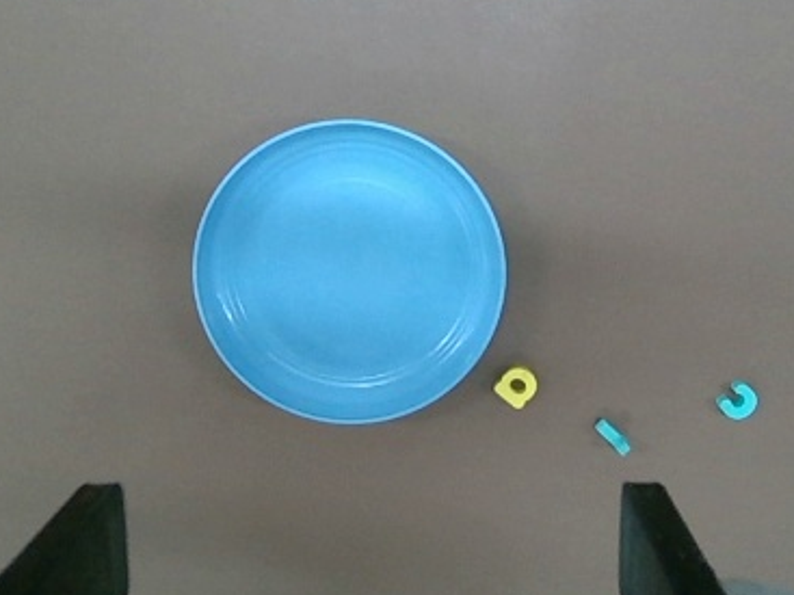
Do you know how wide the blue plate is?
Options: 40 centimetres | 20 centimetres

20 centimetres

